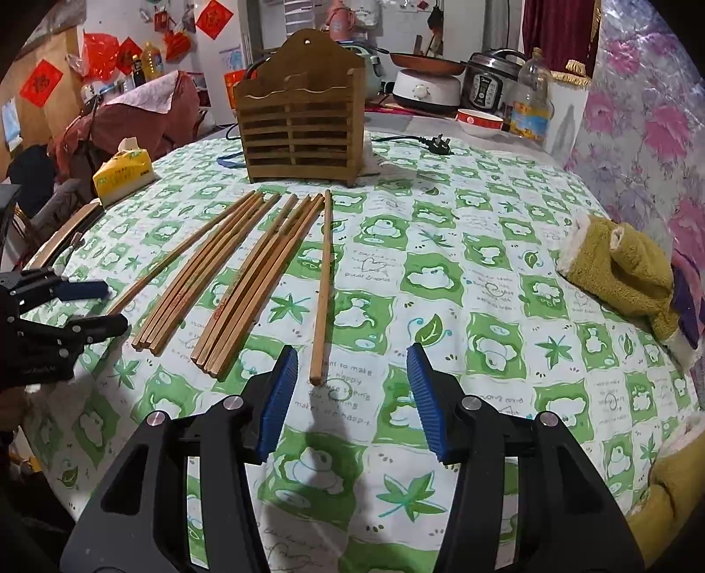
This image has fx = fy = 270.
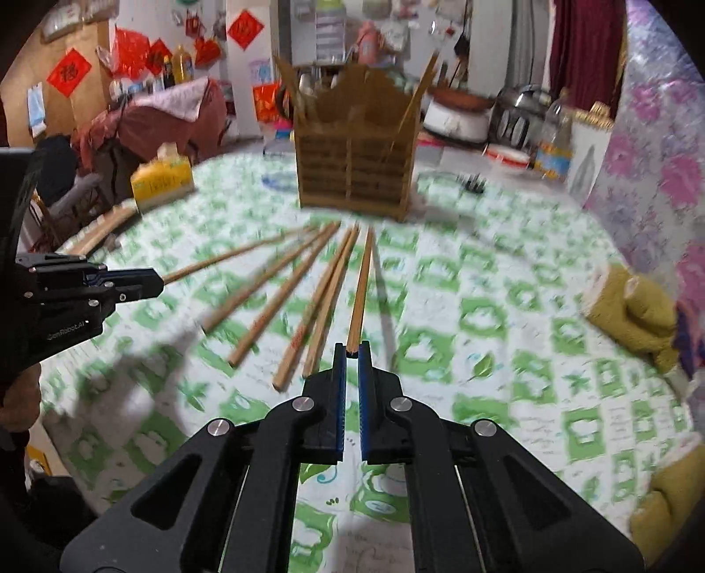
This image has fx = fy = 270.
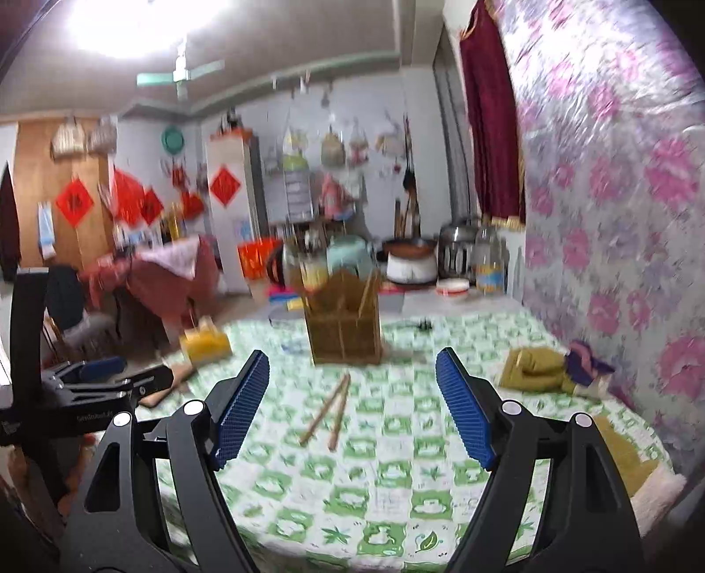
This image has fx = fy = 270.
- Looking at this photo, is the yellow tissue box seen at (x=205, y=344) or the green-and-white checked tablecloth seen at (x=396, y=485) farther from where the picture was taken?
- The yellow tissue box.
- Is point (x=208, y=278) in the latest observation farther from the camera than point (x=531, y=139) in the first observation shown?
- Yes.
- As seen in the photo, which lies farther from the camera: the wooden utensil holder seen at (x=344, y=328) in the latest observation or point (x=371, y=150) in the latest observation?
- Point (x=371, y=150) in the latest observation.
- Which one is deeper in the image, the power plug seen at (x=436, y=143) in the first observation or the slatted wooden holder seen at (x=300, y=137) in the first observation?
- The power plug.
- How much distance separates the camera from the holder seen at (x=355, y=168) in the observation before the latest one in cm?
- 30.4 cm.
